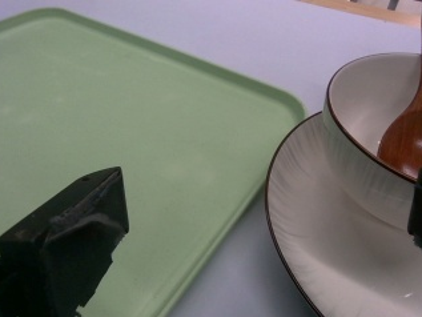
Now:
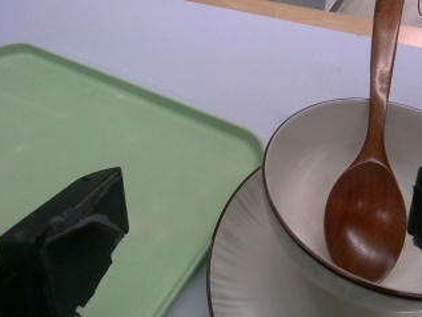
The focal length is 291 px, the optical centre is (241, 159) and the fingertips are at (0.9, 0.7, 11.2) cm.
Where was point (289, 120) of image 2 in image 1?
[342, 69]
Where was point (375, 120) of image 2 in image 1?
out of view
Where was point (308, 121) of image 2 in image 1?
[358, 73]
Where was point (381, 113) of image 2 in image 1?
out of view
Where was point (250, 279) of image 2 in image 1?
[301, 219]
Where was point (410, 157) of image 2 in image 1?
out of view
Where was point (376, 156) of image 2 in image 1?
out of view
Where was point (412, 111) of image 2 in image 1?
out of view
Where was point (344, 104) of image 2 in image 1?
[394, 58]
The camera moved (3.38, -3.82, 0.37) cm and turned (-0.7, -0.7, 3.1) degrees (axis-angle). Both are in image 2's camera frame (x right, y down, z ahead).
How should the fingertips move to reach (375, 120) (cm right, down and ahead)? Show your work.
In image 1: out of view, so can't triangulate
Depth ≈ 17.0 cm
Right of the camera = (x - centre x) × depth / focal length = (375 - 241) × 17.0 / 291 = 7.8 cm
Down from the camera = (y - centre y) × depth / focal length = (120 - 159) × 17.0 / 291 = -2.3 cm
Offset = (right, down, depth) - fingertips = (7.8, -2.3, 17.0) - (0.9, 0.7, 11.2) = (6.9, -3.0, 5.8) cm
Would the fingertips close on that exact spot? no
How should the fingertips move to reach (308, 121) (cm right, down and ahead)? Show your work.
In image 1: (358, 73)
Lens distortion: small
With the camera's turn undone = (358, 73) rotated by (0.7, 0.7, -3.1) degrees = (358, 62)
Shift in y = 62 - 121 = -59 px
Pixels from centre = 62 - 159 = -97 px
Depth = (focal length × move down - pixels from centre × move ahead) / shift = (291 × (-3.82) - (-97) × 0.37) / (-59) = (-1111.62 - (-35.89)) / (-59) = -1075.73 / (-59) = 18.2 cm
Right of the camera = (x - centre x) × depth / focal length = (308 - 241) × 18.2 / 291 = 4.2 cm
Down from the camera = (y - centre y) × depth / focal length = (121 - 159) × 18.2 / 291 = -2.4 cm
Offset = (right, down, depth) - fingertips = (4.2, -2.4, 18.2) - (0.9, 0.7, 11.2) = (3.3, -3.1, 7.0) cm
Would the fingertips close on that exact spot? no
